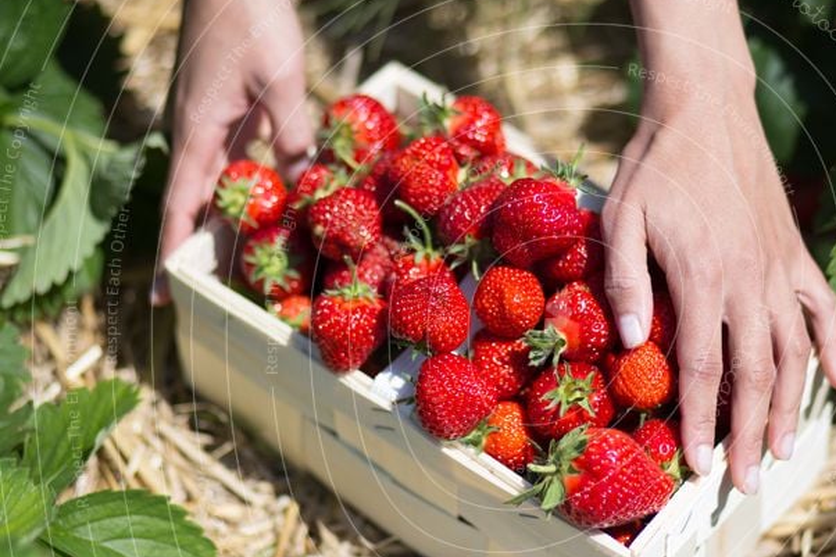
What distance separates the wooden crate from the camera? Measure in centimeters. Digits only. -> 85.9
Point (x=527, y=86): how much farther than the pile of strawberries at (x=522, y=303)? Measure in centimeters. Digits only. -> 31.8
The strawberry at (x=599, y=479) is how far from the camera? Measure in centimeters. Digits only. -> 80.6
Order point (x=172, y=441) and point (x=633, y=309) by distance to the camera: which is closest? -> point (x=633, y=309)
